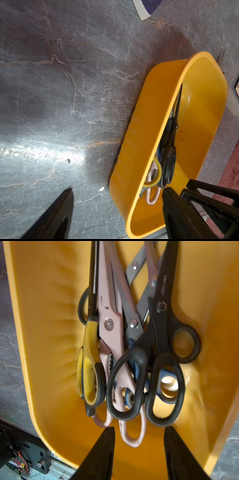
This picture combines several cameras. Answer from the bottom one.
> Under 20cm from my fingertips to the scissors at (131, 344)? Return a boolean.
True
